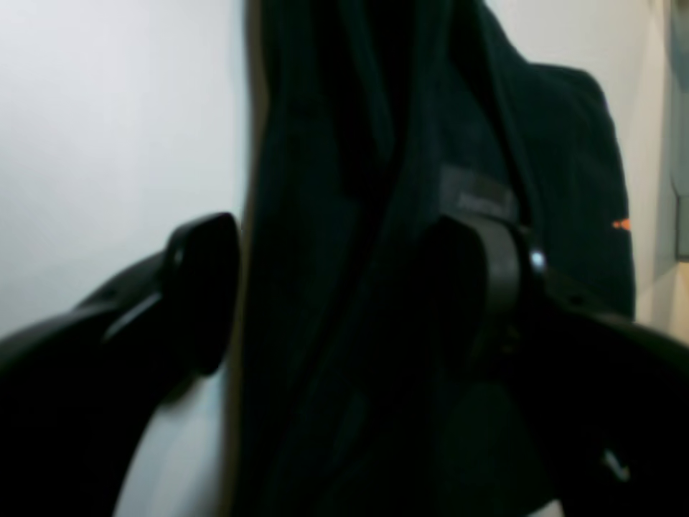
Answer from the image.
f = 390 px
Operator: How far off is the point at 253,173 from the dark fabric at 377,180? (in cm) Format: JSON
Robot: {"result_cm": 3.6}
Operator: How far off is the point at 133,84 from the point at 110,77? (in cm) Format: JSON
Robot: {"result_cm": 0.6}
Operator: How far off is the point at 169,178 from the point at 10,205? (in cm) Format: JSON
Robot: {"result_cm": 3.7}
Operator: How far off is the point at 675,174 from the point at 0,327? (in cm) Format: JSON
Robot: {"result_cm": 69.0}
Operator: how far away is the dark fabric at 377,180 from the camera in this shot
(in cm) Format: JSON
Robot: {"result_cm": 11.4}
